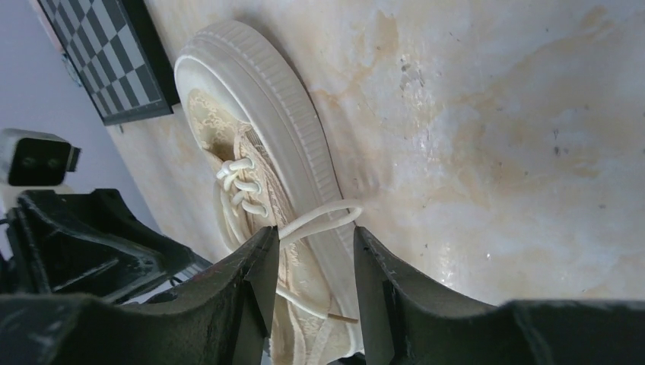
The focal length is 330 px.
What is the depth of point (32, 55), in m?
0.60
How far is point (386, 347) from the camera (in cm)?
7.4
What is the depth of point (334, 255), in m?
0.21
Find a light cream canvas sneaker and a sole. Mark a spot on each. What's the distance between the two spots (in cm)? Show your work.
Light cream canvas sneaker: at (254, 122), depth: about 18.7 cm
Sole: at (231, 49), depth: about 18.8 cm
Gap in the image plane: about 4.4 cm
Depth gap = 18.8 - 18.7 = 0.1 cm
Total distance = sqrt(gap in the image plane^2 + depth gap^2) = sqrt(4.4^2 + 0.1^2) = 4.4 cm
